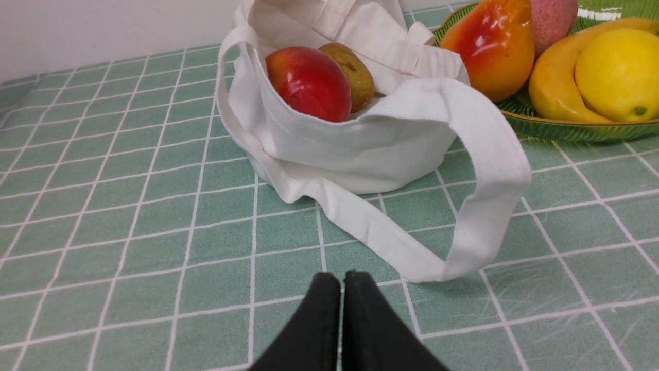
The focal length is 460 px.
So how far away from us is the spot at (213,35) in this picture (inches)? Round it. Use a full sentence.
The range from the camera to the spot at (213,35) is 23 in.
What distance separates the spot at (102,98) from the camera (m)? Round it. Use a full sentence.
The spot at (102,98) sits 0.51 m from the camera.
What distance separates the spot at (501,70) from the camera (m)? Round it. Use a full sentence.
The spot at (501,70) sits 0.37 m from the camera.
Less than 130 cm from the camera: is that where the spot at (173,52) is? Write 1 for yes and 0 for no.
1
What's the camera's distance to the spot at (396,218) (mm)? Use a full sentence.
The camera is separated from the spot at (396,218) by 326 mm.
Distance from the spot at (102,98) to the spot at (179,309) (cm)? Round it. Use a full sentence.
The distance from the spot at (179,309) to the spot at (102,98) is 32 cm.
